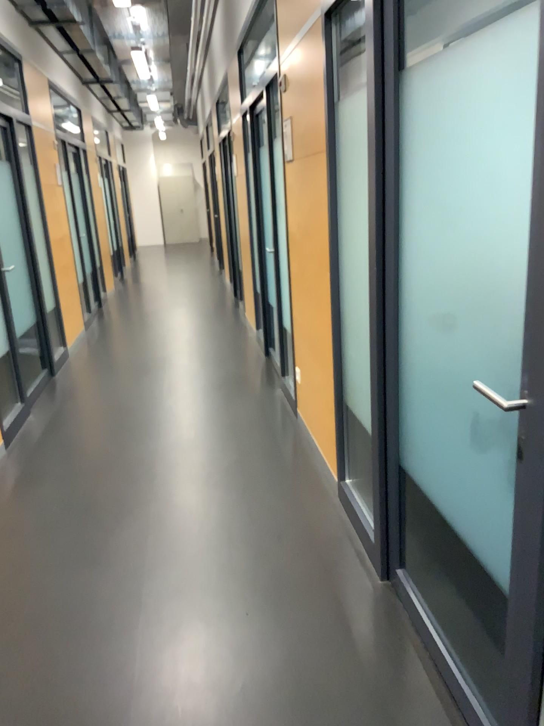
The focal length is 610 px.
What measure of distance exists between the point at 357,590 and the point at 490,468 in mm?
1025

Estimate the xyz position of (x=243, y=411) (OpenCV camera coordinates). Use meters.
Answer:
(-0.18, 0.37, 4.02)

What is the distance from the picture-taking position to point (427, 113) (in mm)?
1579

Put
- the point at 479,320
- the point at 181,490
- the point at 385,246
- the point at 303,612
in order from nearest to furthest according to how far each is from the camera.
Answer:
the point at 479,320 < the point at 385,246 < the point at 303,612 < the point at 181,490

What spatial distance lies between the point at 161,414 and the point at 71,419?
0.60 metres

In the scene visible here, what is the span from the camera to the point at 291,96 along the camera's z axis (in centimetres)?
319

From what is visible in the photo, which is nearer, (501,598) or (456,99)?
(456,99)

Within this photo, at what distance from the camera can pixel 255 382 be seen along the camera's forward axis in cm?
457

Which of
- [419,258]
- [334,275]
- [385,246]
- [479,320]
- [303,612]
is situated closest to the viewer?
[479,320]

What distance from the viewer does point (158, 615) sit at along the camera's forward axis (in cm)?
213

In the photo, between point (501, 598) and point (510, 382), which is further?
point (501, 598)

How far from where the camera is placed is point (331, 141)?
8.14 ft

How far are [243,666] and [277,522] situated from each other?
0.84 metres

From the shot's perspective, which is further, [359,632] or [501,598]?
[359,632]

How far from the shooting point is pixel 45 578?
2.39 metres

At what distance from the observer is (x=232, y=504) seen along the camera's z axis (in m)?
2.86

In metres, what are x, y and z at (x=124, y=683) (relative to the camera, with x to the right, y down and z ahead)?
(-0.45, 1.00, 1.86)

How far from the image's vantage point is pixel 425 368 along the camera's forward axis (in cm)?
177

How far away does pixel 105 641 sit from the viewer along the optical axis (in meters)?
2.03

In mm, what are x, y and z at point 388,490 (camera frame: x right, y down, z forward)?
(440, 508, 2275)

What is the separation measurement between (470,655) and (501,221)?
1319 millimetres

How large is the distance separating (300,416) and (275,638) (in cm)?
162

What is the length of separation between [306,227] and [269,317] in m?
1.73
